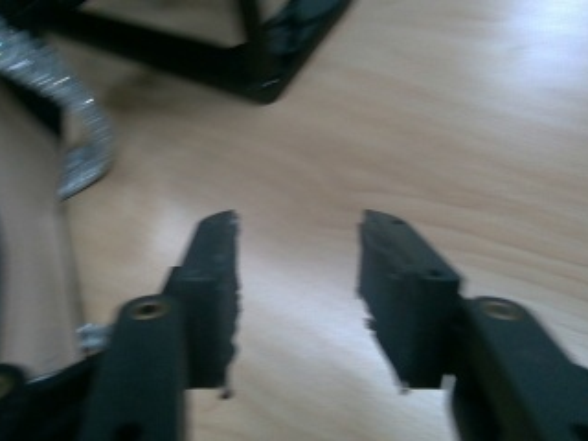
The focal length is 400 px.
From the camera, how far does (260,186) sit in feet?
0.72

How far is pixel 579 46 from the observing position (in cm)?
24.5

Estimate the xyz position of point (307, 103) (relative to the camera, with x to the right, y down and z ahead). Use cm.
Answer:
(0.8, -7.2, 24.7)

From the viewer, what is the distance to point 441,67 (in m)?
0.25

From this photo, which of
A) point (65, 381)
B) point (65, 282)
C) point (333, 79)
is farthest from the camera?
point (333, 79)

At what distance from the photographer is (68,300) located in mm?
196

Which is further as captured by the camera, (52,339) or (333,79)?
(333,79)

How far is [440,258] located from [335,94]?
187 mm

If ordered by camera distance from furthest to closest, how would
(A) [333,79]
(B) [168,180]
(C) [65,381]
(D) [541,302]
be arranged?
(A) [333,79], (B) [168,180], (D) [541,302], (C) [65,381]

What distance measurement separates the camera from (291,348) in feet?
0.57

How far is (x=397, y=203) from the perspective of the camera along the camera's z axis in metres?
0.20

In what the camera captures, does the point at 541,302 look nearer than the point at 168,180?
Yes

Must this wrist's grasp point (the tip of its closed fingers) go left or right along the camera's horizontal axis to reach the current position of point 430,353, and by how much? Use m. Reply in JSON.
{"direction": "right", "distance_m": 0.025}

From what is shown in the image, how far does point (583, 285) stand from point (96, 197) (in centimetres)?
24.7

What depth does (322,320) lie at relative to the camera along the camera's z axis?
0.18 m

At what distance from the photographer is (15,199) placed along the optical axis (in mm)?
197

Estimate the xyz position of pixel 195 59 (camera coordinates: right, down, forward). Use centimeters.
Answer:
(-6.6, -10.8, 26.3)

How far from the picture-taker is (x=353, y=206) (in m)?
0.21

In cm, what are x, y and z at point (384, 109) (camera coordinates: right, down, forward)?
(5.3, -6.5, 23.7)

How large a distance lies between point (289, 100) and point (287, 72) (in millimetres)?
16

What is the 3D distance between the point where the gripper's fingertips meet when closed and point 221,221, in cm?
2.5

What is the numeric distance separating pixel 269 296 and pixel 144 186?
102 millimetres

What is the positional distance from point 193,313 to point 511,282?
15.6cm

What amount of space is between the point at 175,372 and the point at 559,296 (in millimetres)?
176

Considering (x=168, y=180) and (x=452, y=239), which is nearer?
(x=452, y=239)

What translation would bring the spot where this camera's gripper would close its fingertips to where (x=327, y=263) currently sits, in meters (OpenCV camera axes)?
(0.015, 0.014, 0.080)

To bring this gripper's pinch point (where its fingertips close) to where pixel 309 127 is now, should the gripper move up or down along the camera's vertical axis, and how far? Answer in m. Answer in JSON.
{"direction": "up", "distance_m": 0.061}
